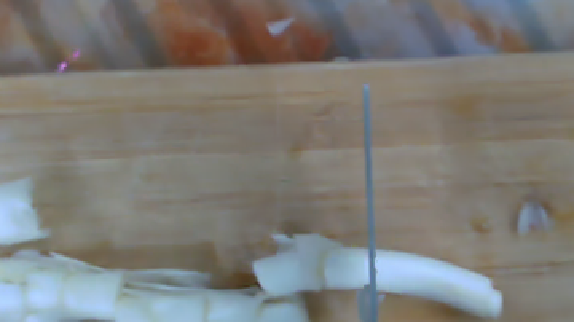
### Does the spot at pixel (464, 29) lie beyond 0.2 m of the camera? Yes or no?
Yes.

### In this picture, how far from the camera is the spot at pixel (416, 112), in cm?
32.0 cm.

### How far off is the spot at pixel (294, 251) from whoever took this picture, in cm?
31.9 cm.

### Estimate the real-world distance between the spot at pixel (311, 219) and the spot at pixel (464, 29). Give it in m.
0.115 m.

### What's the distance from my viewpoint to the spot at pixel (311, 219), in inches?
12.9 in.

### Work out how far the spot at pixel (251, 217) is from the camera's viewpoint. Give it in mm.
332 mm.

